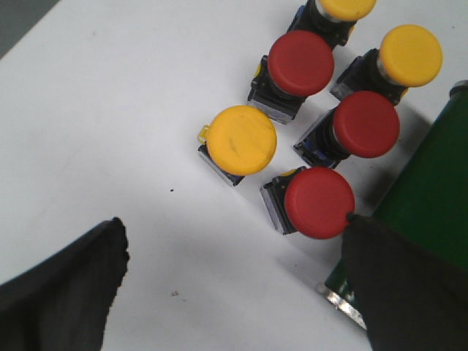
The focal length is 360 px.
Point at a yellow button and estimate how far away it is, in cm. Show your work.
Pixel: (241, 138)
Edges: (206, 140), (276, 140)
Size in the image = 276 - 206 = 70 px
True size ≈ 3.8 cm
Depth = focal length · true size / size in the image = 360 · 3.8 / 70 = 19.5 cm
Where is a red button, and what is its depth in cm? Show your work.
Pixel: (301, 63)
Edges: (277, 40), (324, 87)
Size in the image = √((324 - 277)² + (87 - 40)²) = 66 px
True size ≈ 3.8 cm
Depth = focal length · true size / size in the image = 360 · 3.8 / 66 = 20.7 cm
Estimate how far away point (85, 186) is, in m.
0.25
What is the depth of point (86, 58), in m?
0.26
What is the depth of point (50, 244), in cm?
24.5
